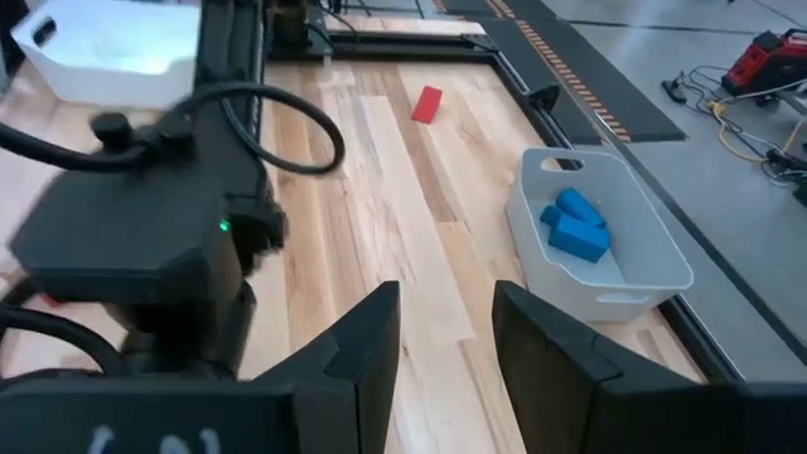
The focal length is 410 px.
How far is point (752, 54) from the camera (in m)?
2.811
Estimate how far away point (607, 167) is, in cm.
50.6
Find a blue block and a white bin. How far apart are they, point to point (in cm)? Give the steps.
Blue block: pixel (573, 203), depth ≈ 50.7 cm
White bin: pixel (603, 290), depth ≈ 37.2 cm
Offset across the image ≈ 9.2 cm
Depth offset = 50.7 − 37.2 = 13.5 cm
Distance = √(offset across the image² + depth offset²) = √(9.2² + 13.5²) = 16.3 cm
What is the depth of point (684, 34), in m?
3.592
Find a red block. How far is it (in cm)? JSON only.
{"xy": [426, 106], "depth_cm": 62.7}
